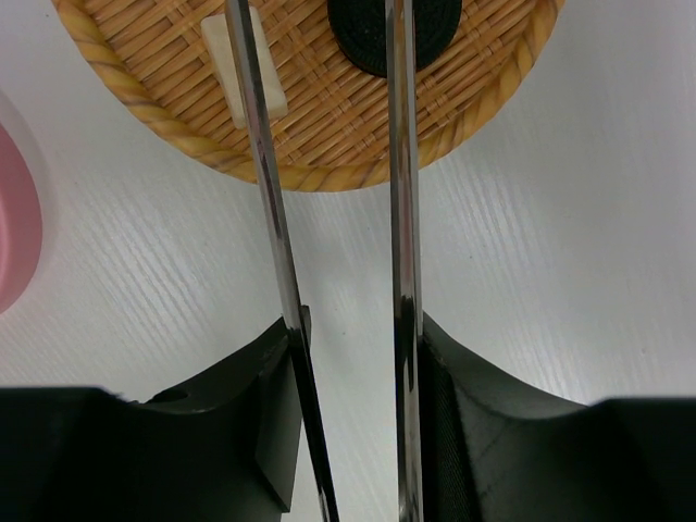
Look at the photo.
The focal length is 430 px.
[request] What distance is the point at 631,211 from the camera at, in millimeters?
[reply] 197mm
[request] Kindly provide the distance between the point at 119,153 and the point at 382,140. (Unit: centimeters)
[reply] 10.7cm
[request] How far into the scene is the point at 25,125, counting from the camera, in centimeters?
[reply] 16.5cm
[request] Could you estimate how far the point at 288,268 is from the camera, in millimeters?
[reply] 190mm
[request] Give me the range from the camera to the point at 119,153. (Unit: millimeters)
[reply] 171mm
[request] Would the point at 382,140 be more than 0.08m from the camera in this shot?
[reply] yes
